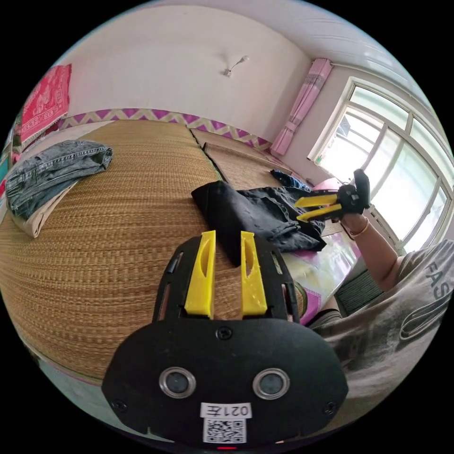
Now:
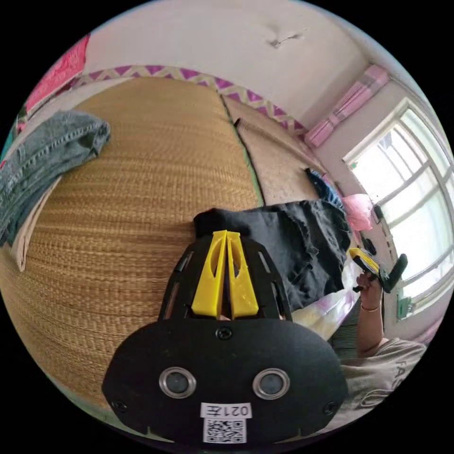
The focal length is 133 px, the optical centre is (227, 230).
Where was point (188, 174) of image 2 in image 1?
[171, 176]
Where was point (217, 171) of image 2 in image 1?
[191, 174]
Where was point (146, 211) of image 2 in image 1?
[144, 194]
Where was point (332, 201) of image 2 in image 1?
[298, 187]
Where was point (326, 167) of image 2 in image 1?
[294, 169]
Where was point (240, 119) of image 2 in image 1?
[206, 143]
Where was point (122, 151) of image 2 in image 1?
[122, 167]
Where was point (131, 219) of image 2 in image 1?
[134, 197]
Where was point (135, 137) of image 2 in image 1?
[130, 160]
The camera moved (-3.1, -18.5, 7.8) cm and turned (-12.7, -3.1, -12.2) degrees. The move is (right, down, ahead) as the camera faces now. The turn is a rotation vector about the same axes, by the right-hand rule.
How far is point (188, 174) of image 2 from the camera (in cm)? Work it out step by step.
Same point in image 1: (171, 176)
Lens distortion: too large to triangulate
Estimated depth ≈ 31.1 cm
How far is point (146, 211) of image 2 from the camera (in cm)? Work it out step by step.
Same point in image 1: (144, 194)
Lens distortion: too large to triangulate
Estimated depth ≈ 22.8 cm
